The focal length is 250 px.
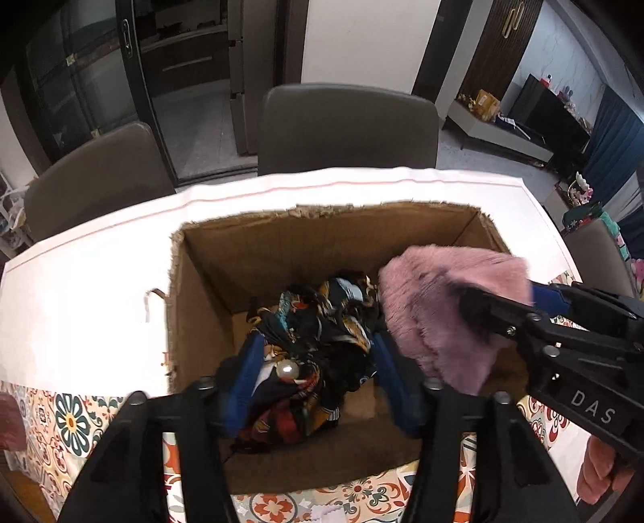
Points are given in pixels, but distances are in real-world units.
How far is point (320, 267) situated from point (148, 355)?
8.82 inches

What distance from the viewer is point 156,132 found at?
3.025 ft

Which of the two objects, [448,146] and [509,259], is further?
[448,146]

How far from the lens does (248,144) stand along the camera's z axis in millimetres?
1369

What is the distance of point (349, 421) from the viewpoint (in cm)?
21.2

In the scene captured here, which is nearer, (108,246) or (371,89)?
(108,246)

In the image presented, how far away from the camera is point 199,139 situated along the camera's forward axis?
1.536 metres

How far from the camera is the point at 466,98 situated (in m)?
1.589

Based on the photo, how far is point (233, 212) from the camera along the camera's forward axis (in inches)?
12.85

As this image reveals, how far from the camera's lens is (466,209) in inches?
6.66

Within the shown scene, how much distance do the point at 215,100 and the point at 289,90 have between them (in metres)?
2.322

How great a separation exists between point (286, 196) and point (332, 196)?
69 millimetres

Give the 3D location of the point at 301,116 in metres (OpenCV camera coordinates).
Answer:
(-0.031, -0.268, 0.360)

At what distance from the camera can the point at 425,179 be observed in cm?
40.8

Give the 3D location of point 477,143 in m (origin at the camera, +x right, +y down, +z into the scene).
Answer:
(1.579, -1.299, 1.845)

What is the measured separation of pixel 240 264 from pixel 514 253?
0.464 metres

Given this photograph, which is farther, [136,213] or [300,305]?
[136,213]
